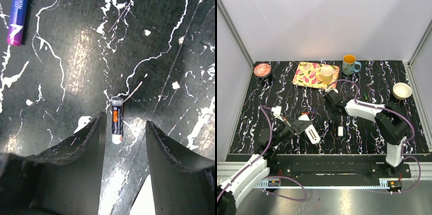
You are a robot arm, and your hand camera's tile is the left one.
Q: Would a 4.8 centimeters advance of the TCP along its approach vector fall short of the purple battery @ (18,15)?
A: yes
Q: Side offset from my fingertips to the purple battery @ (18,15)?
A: left 8.2 centimeters
